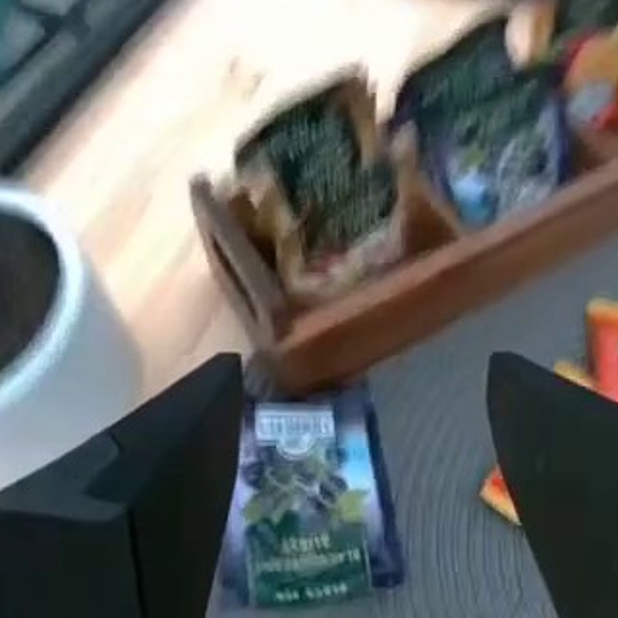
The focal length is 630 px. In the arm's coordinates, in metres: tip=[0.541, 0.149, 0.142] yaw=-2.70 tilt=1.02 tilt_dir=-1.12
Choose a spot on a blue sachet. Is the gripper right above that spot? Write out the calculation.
Blue sachet: at (306, 499)
Where the gripper would land: (353, 570)
Error right in the picture ≈ -0.017 m
Error up in the picture ≈ 0.023 m
Picture right, in the arm's axes = (cos(yaw), sin(yaw)) = (cos(-2.70), sin(-2.70)) = (-0.904, -0.427)
Picture up, in the arm's axes = (-sin(yaw), cos(yaw)) = (0.427, -0.904)
Move = error right · picture right + error up · picture up = -0.017 · (-0.904, -0.427) + 0.023 · (0.427, -0.904) = (0.025, -0.014) m
Goal = tip + move = (0.541, 0.149) + (0.025, -0.014) = (0.566, 0.135) m
Length of the move = √(0.025² + (-0.014)²) = 0.029 m
Lined up (within 0.02 m)? 0.029 ≥ 0.02, so no
